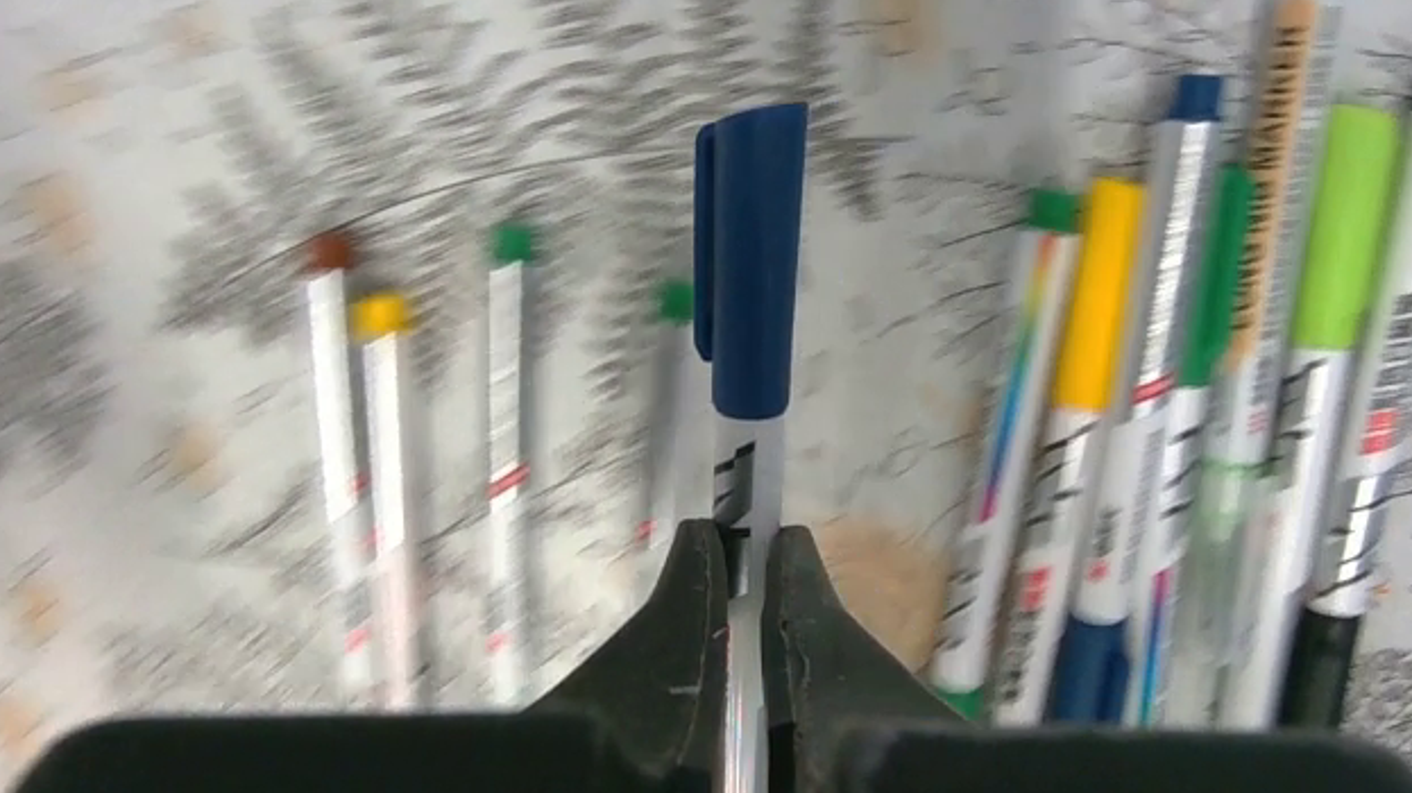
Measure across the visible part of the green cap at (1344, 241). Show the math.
Real span ≈ 4.0 cm
Opposite edges: (1325, 347), (1368, 110)
Span in the image = sqrt((1368 - 1325)^2 + (347 - 110)^2) = 241 px
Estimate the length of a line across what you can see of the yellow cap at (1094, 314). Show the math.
Real span ≈ 4.2 cm
Opposite edges: (1079, 409), (1117, 179)
Span in the image = sqrt((1117 - 1079)^2 + (409 - 179)^2) = 233 px
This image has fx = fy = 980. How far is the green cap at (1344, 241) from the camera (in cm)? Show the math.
Depth = focal length * real span / span in the image = 980 * 4.0 / 241 = 16.3 cm
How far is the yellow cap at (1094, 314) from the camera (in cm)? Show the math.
Depth = focal length * real span / span in the image = 980 * 4.2 / 233 = 17.7 cm
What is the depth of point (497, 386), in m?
0.200
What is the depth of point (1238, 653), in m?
0.189
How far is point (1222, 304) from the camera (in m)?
0.173
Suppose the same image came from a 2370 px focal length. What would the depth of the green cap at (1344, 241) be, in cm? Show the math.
Depth = focal length * real span / span in the image = 2370 * 4.0 / 241 = 39.3 cm
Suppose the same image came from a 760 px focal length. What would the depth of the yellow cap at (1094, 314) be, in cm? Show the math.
Depth = focal length * real span / span in the image = 760 * 4.2 / 233 = 13.7 cm
